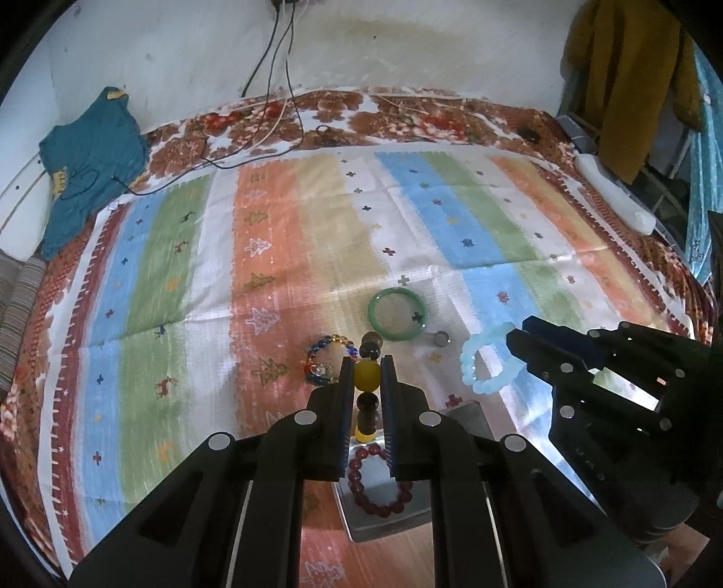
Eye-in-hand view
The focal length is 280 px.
Input: How far from the camera would you say the spot at <235, 173> is? I need it in m.
Output: ~0.510 metres.
Input: Not the pixel distance, the real one: how far is the spot at <535, 116> from the spot at <274, 288>? I need it in m.
Output: ~1.157 metres.
Input: The spot at <535, 116> — depth? I need it in m.
Output: ~0.780 metres.
Input: Determine the distance from the spot at <565, 248> to the spot at <330, 475>. I need it in m.
Output: ~0.610 metres.
